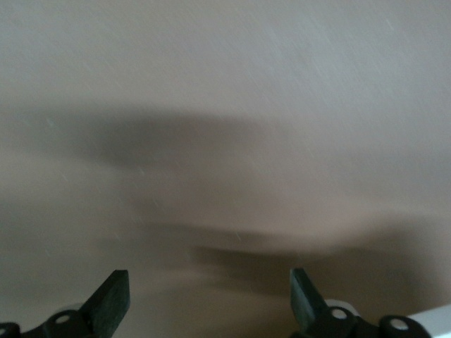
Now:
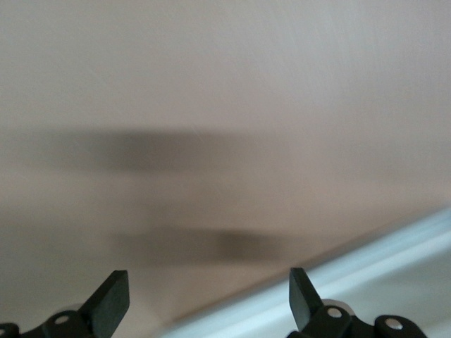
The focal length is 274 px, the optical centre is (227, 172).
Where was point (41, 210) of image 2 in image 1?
[73, 293]
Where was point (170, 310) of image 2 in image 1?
out of view
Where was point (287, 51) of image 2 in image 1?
[348, 181]
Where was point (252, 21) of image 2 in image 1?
[318, 150]
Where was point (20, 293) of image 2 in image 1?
out of view
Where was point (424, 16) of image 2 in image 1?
out of view
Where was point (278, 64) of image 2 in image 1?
[336, 191]
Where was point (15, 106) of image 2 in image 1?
[65, 198]
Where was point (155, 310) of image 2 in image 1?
out of view
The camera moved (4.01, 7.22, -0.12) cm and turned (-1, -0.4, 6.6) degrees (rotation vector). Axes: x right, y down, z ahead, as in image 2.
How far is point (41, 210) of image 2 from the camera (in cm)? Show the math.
In image 1: (73, 293)
Lens distortion: small
Without the rotation = (73, 293) rotated by (1, 0.4, -6.6) degrees = (91, 303)
Shift in y = 303 - 210 = 93 px
Pixels from centre = 303 - 172 = 131 px
Depth = (focal length · move down - pixels from centre · move ahead) / shift = (274 · 7.22 - 131 · (-0.12)) / 93 = (1978.28 - (-15.72)) / 93 = 1994 / 93 = 21.4 cm
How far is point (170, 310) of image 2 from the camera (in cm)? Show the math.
In image 1: out of view, so can't triangulate
Estimated depth ≈ 24.3 cm
